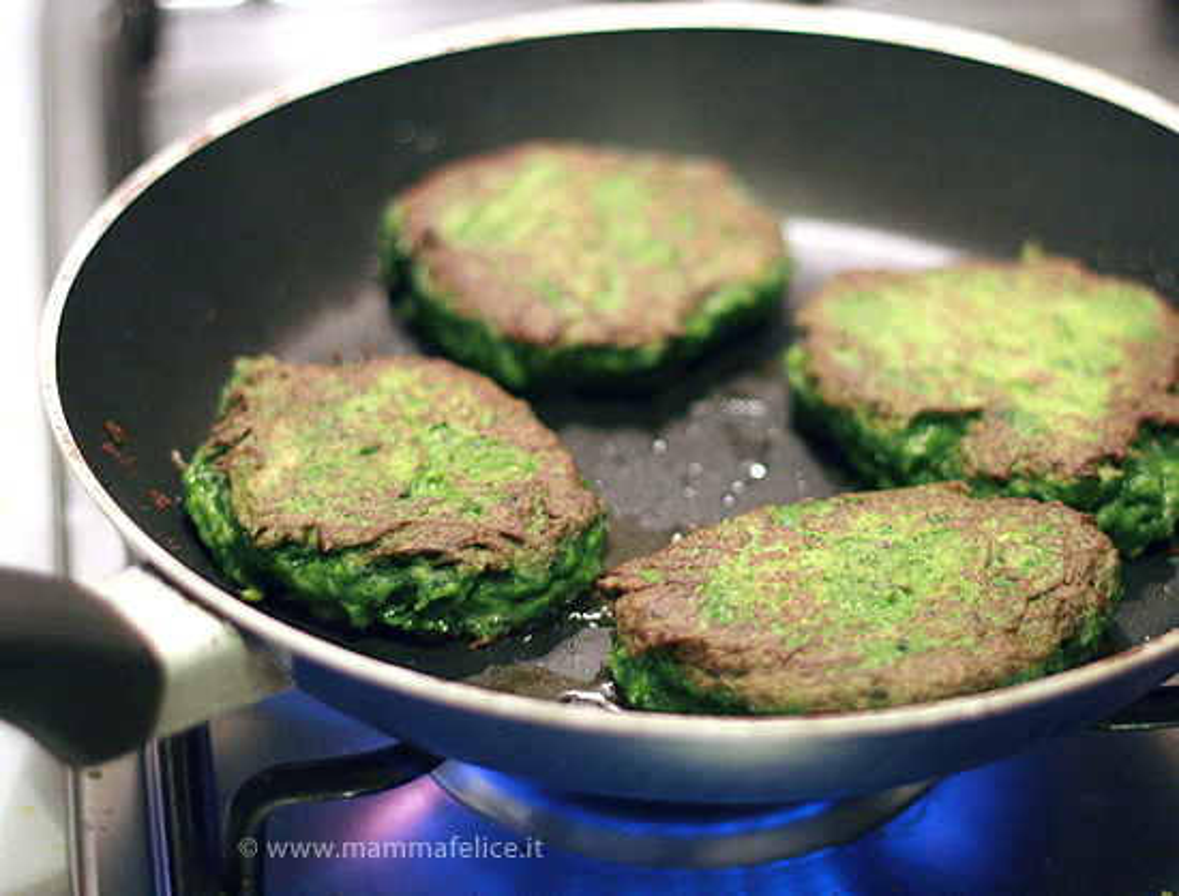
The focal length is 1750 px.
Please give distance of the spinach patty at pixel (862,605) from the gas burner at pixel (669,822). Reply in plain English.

The direct distance between the spinach patty at pixel (862,605) and the gas burner at pixel (669,822) works out to 58 millimeters.

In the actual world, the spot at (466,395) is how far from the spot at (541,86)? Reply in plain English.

The 3D distance between the spot at (466,395) and the spot at (541,86) comes to 121 millimeters.

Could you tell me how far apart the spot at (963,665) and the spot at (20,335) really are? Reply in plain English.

A straight line from the spot at (963,665) to the spot at (20,335) would be 277 millimeters long.

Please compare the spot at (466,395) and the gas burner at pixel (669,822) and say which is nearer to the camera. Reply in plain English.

Of the spot at (466,395) and the gas burner at pixel (669,822), the lower depth value goes to the gas burner at pixel (669,822).

